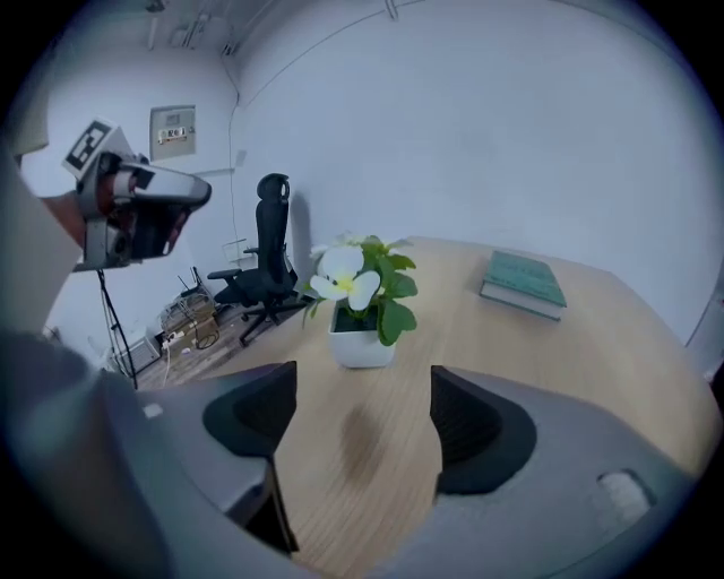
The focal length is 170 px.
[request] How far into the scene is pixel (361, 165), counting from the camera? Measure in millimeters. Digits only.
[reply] 806
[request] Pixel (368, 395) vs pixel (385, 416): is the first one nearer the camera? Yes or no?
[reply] No.
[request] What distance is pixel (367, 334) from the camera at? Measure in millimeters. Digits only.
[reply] 164
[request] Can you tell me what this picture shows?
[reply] A wide-angle view past two gripper jaws shows a wooden table with a potted flower and a book, with an office chair and another device in the room behind.
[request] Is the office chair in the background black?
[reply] Yes, it's black.
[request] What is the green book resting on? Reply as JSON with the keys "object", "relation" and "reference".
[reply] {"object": "green book", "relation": "on", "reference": "wooden table"}
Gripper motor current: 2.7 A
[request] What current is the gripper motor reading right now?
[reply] The gripper motor current reads 2.7 A.
